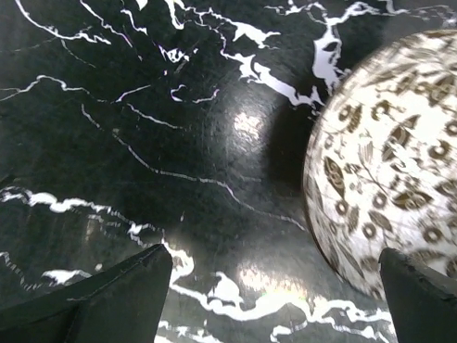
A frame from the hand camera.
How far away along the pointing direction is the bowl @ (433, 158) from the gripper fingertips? 6.3 cm.
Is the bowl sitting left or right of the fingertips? Right.
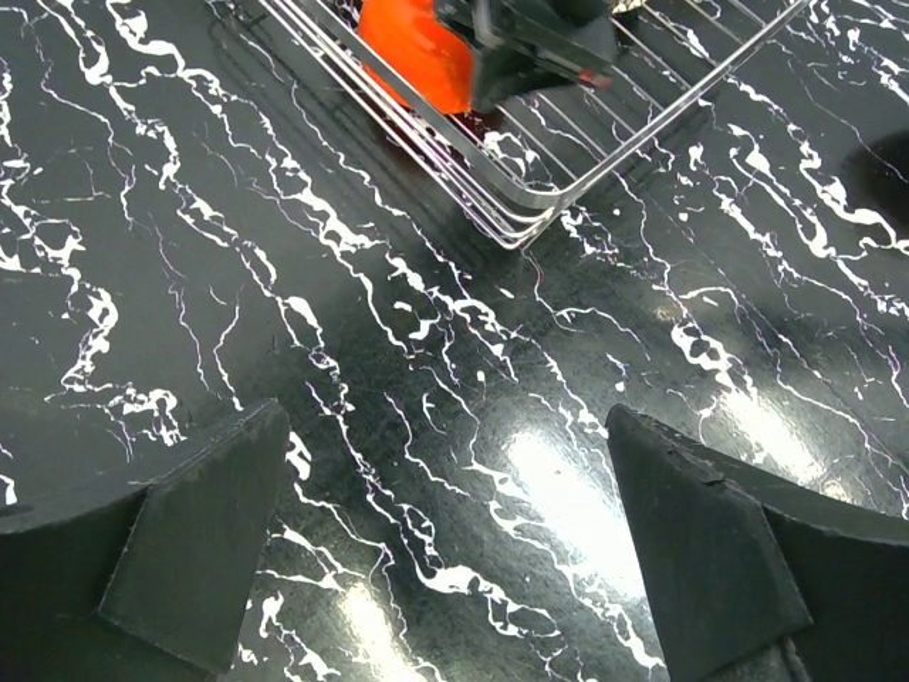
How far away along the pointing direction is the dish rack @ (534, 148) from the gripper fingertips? 28.9 cm.
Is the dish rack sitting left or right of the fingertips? Right.
